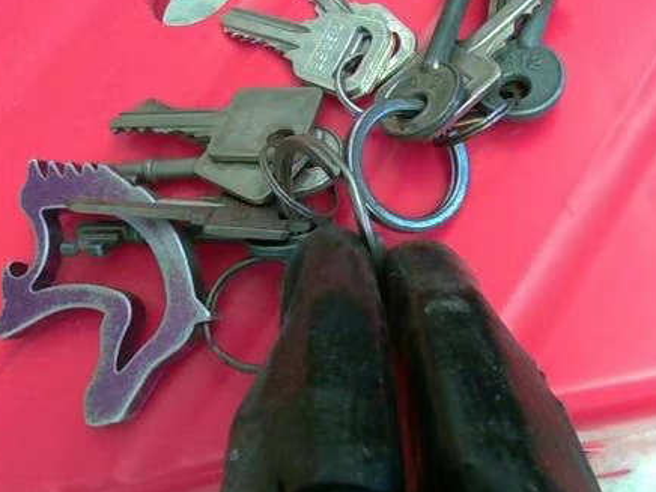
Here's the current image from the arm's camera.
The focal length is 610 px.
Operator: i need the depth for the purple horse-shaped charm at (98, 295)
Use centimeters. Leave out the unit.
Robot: 11.7
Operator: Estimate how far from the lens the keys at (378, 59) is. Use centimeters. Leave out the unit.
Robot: 12.5
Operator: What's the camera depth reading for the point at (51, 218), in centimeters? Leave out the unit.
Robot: 12.9
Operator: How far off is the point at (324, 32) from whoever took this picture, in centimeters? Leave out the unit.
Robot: 13.2
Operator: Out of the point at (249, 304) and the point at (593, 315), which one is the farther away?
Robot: point at (249, 304)
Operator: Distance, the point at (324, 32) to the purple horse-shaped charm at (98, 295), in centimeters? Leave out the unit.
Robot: 7.1
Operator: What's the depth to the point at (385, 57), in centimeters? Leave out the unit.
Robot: 12.5
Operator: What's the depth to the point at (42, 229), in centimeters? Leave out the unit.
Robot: 12.7
